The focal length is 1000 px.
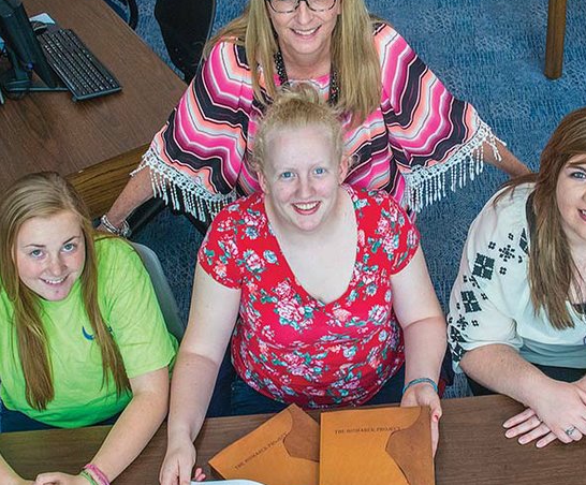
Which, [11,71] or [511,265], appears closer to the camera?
[511,265]

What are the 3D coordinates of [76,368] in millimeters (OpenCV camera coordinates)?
(-452, 264, 2097)

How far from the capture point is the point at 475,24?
4180 millimetres

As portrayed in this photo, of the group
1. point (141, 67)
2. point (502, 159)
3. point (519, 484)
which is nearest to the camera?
point (519, 484)

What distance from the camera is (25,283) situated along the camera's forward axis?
2.01m

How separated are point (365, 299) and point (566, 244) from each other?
16.4 inches

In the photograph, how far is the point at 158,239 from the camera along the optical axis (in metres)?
3.45

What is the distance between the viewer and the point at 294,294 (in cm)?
204

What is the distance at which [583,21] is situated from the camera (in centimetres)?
412

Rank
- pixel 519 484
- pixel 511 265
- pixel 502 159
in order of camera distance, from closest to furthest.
pixel 519 484
pixel 511 265
pixel 502 159

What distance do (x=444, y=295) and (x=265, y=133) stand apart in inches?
51.4

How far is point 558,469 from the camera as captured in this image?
66.6 inches

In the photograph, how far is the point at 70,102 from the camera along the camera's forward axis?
2896mm

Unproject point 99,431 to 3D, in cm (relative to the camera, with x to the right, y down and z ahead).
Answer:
(-37, 36, 191)

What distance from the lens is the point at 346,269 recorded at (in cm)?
202

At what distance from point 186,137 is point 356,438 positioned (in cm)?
100

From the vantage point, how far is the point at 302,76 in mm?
2358

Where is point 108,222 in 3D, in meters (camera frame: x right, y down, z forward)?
(-0.45, -0.05, 2.48)

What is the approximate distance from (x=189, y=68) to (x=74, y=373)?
4.32ft

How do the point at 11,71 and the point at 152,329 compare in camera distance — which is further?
the point at 11,71

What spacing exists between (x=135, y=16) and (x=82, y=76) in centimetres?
72

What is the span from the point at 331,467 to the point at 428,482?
17 centimetres

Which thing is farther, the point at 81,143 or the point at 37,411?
the point at 81,143
